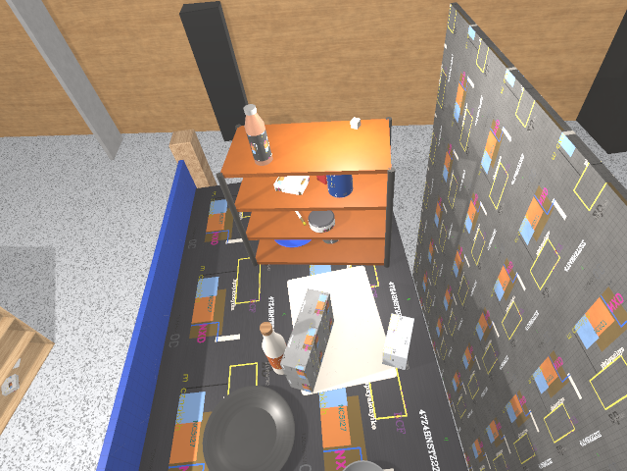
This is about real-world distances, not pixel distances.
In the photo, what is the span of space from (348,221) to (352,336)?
0.359 meters

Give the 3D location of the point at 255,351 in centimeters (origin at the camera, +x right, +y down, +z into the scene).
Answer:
(-17.4, 34.6, 112.7)

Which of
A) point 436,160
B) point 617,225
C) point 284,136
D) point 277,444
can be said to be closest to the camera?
point 617,225

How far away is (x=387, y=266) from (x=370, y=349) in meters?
0.296

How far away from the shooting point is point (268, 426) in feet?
3.229

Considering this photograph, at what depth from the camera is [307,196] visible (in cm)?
112.6

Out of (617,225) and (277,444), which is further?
(277,444)

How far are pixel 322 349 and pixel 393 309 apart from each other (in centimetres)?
25.9

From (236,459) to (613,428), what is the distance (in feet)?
2.647

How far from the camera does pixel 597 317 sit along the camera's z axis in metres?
0.688

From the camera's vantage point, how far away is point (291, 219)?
4.133 ft

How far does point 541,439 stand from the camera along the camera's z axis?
955 mm

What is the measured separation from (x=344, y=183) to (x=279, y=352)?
487mm

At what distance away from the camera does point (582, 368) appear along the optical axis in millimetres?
750

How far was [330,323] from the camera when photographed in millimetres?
1111

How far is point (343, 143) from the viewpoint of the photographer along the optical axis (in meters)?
1.053

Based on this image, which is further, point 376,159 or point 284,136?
point 284,136

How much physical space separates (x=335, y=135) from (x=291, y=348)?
1.954 feet

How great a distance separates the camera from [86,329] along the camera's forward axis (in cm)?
232.4

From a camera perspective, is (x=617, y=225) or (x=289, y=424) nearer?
(x=617, y=225)

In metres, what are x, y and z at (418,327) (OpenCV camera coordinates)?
(0.311, 0.271, 1.116)

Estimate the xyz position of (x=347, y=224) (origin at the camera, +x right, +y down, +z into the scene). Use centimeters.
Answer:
(10.9, -3.6, 121.6)

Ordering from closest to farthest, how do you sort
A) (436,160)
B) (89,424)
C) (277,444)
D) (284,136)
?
(277,444) < (284,136) < (436,160) < (89,424)
